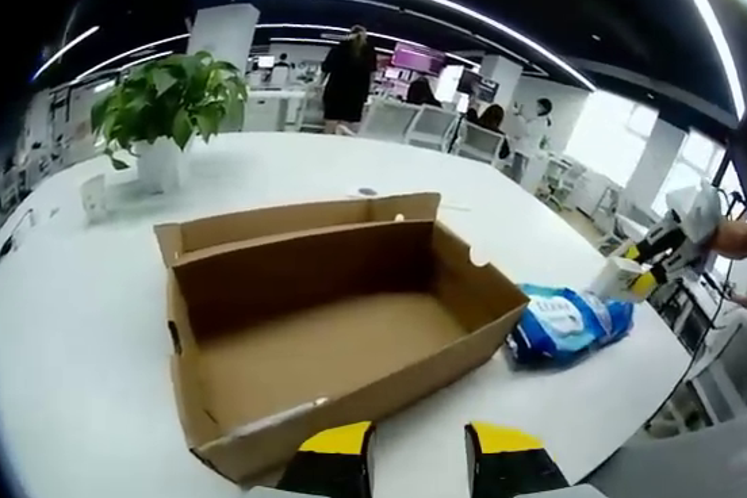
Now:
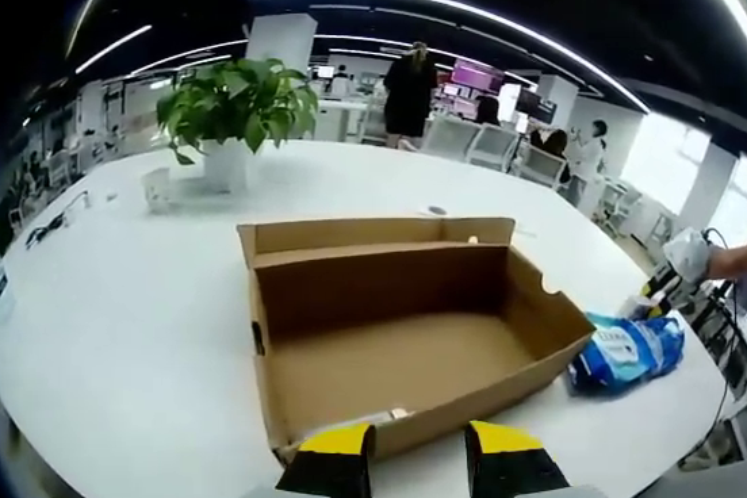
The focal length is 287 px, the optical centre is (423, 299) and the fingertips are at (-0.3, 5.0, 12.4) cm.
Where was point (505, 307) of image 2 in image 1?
[434, 283]
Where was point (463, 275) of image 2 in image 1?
[389, 254]
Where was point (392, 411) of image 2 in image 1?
[316, 400]
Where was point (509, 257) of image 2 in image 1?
[434, 232]
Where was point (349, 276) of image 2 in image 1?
[267, 265]
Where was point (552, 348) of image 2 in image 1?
[484, 321]
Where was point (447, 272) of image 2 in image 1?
[372, 252]
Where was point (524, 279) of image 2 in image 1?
[450, 253]
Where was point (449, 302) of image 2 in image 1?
[378, 283]
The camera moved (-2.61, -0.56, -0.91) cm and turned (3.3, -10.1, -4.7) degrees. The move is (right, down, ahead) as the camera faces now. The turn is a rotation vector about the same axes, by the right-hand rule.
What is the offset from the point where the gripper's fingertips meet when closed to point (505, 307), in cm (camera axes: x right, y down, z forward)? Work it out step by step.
In image 1: (434, 283)
Lens distortion: too large to triangulate
Estimated depth ≈ 35.5 cm
Right of the camera ≈ 10.5 cm
Down from the camera ≈ 1.1 cm
Offset = (right, down, depth) - fingertips = (10.5, 1.1, 35.5) - (-0.3, 5.0, 12.4) = (10.8, -3.9, 23.1) cm
Is that point where the fingertips would close? no
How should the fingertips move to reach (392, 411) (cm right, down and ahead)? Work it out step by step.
In image 1: (316, 400)
Lens distortion: too large to triangulate
Estimated depth ≈ 20.9 cm
Right of the camera ≈ -2.4 cm
Down from the camera ≈ 8.7 cm
Offset = (right, down, depth) - fingertips = (-2.4, 8.7, 20.9) - (-0.3, 5.0, 12.4) = (-2.1, 3.7, 8.5) cm
Is that point where the fingertips would close? no
